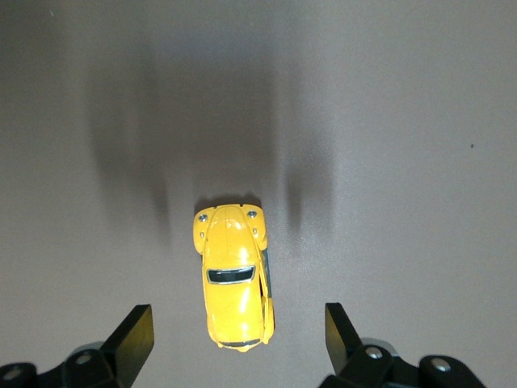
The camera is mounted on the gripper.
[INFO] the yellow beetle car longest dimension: 9 cm.
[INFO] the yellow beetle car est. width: 4 cm.
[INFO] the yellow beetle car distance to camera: 18 cm.
